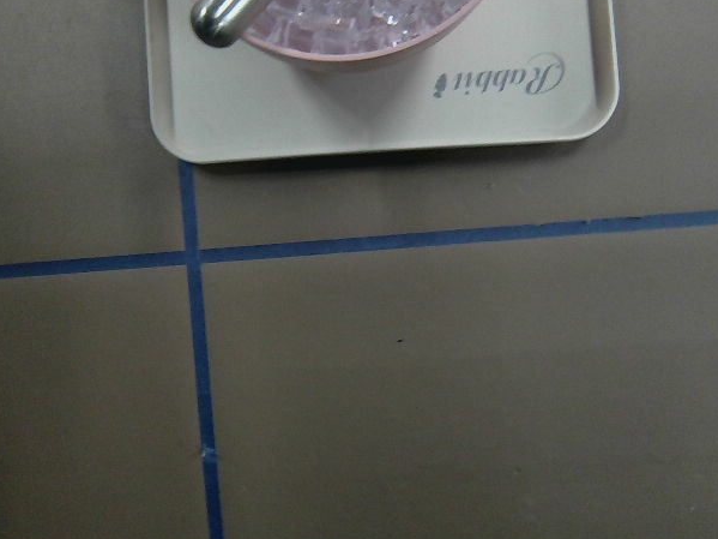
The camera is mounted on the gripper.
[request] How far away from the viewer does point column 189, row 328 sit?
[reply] Looking through the camera, point column 189, row 328 is about 0.382 m away.
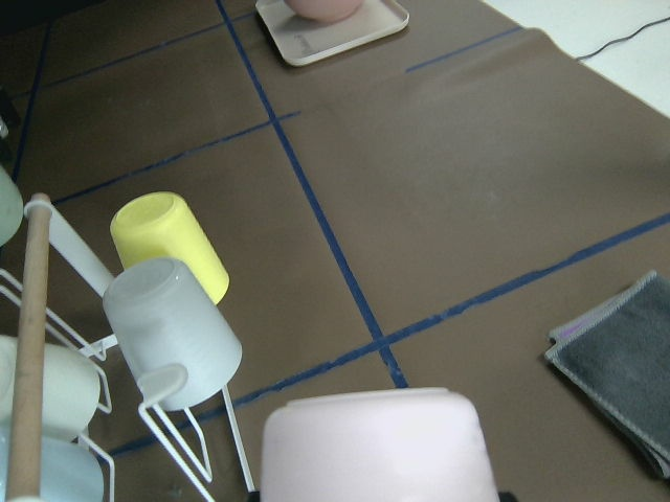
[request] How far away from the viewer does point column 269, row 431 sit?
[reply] Looking through the camera, point column 269, row 431 is about 0.116 m away.
